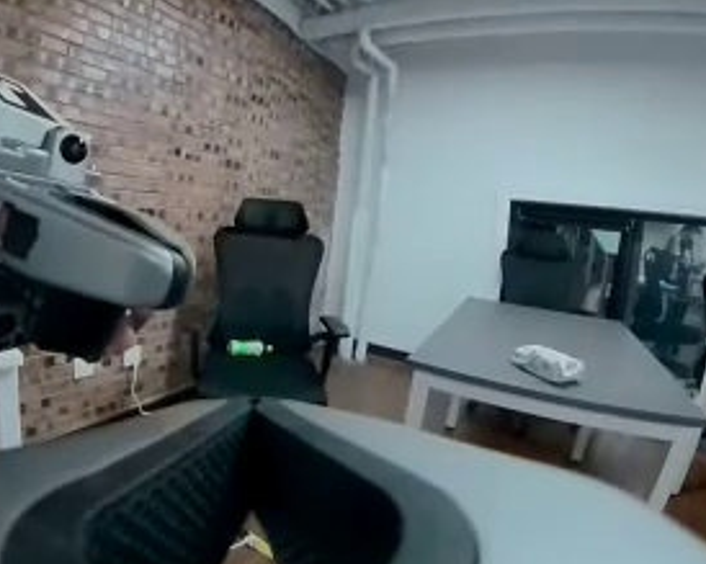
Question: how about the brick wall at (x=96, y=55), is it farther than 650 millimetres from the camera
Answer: Yes

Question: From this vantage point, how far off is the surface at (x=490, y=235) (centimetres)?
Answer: Somewhere near 272.2 centimetres.

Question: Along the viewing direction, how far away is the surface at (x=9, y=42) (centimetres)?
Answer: About 76.8 centimetres from the camera.

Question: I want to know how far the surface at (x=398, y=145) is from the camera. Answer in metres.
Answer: The surface at (x=398, y=145) sits about 2.859 metres away.

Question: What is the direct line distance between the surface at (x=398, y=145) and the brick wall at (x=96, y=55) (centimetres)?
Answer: Around 221.4 centimetres.

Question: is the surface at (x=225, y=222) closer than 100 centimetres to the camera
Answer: No

